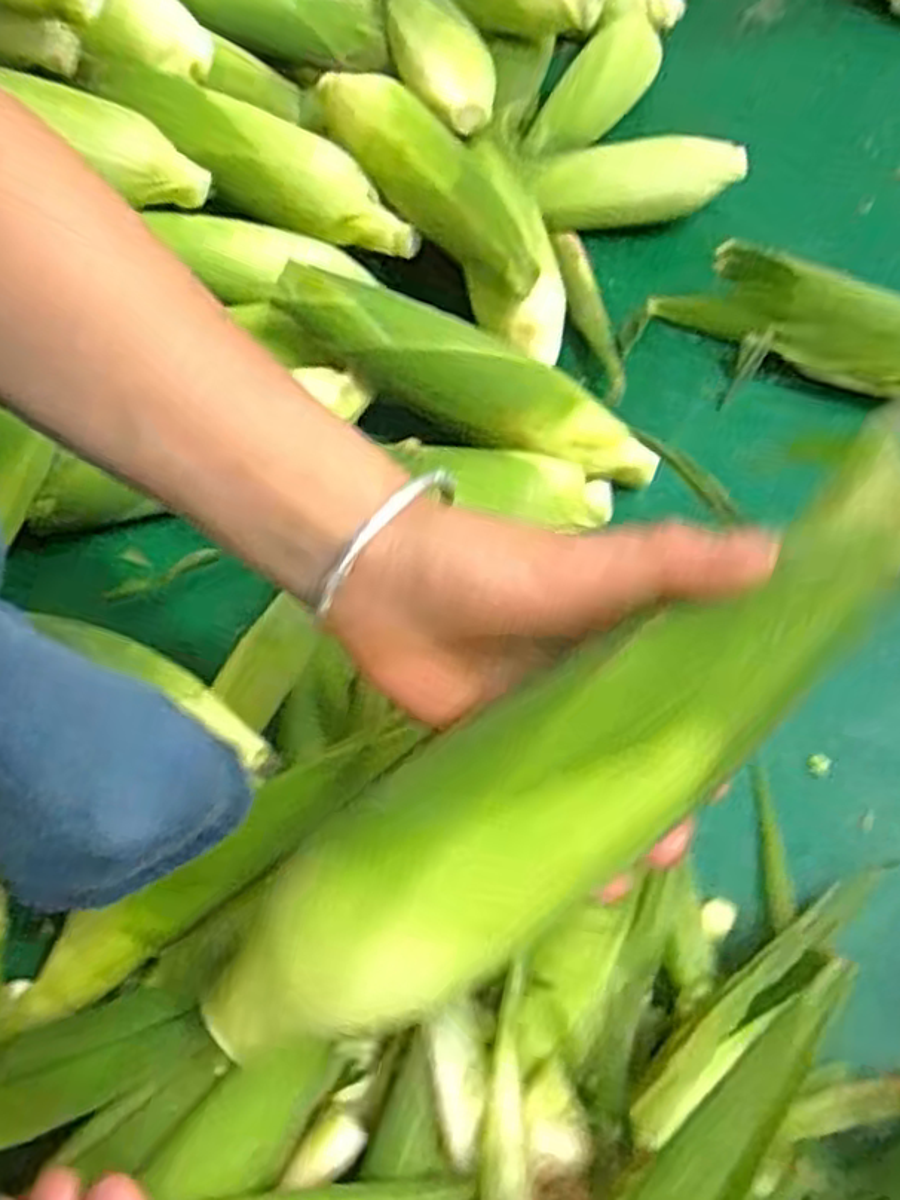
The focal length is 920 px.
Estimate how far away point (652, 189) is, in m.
0.716
